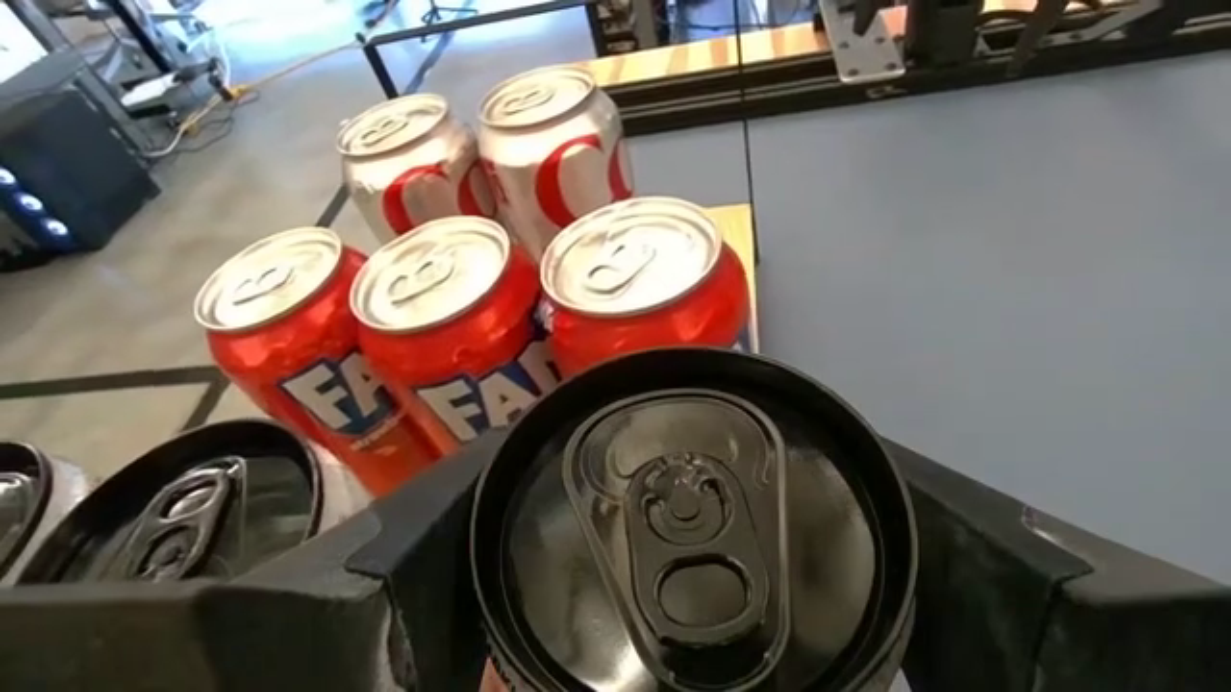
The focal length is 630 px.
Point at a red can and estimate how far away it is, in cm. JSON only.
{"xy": [643, 270], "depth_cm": 17.7}
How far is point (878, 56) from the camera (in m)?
0.56
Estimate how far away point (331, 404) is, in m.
0.22
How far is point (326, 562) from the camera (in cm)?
6.2
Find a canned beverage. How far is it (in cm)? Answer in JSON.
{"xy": [552, 147], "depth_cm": 26.6}
